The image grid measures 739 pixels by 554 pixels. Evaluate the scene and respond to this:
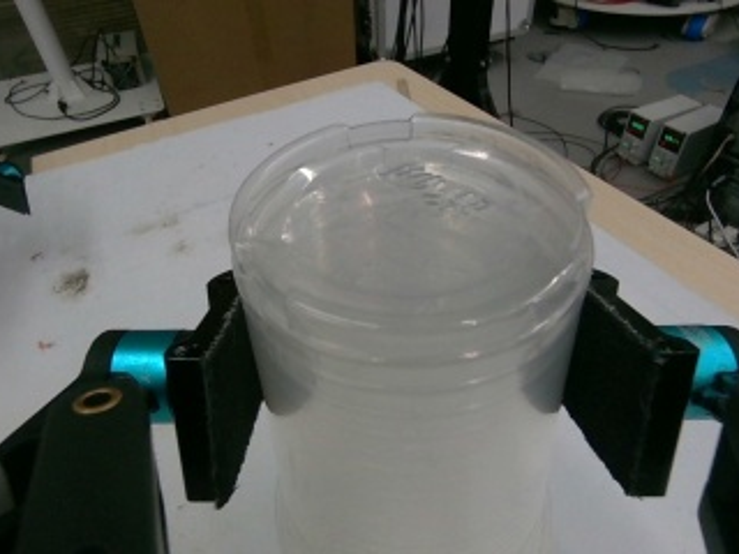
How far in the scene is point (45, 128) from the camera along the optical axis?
1.73 metres

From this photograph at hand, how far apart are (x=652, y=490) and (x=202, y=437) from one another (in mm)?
68

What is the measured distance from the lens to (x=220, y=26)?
5.544 feet

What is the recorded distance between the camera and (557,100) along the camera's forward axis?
1984 millimetres

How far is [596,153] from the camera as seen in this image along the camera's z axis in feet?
5.54

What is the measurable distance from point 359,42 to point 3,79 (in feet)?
5.02

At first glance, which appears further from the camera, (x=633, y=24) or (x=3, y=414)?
(x=633, y=24)

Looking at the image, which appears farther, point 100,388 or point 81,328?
point 81,328

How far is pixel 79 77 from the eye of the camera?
197.5 cm

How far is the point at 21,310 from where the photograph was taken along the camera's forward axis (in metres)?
0.32

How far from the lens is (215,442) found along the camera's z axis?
0.07 m

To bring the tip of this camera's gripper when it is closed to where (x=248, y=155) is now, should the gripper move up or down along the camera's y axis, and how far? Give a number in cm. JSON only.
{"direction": "up", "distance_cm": 11.6}

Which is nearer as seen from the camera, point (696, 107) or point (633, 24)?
point (696, 107)

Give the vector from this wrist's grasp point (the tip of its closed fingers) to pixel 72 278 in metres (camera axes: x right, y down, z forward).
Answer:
(-0.211, -0.005, 0.228)

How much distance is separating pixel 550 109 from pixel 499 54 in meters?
0.51

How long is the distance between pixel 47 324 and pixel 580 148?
5.712ft

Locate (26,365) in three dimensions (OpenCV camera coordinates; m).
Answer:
(-0.202, 0.052, 0.287)

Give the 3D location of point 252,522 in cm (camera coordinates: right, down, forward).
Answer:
(-5.1, 10.8, 21.7)

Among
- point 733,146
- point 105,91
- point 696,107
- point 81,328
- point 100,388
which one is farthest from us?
point 105,91

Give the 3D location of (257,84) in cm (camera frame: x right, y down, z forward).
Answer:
(-41.8, -71.9, 185.3)

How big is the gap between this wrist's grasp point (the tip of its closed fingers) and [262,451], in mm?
161

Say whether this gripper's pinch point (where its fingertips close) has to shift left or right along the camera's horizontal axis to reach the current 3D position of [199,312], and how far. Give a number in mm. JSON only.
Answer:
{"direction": "left", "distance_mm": 112}

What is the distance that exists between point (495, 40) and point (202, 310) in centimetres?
236.3

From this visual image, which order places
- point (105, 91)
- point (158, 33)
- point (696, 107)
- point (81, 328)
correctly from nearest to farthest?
point (81, 328)
point (696, 107)
point (158, 33)
point (105, 91)

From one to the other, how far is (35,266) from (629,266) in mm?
407

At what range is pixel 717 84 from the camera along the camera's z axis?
197.5 centimetres

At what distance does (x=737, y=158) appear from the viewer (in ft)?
4.10
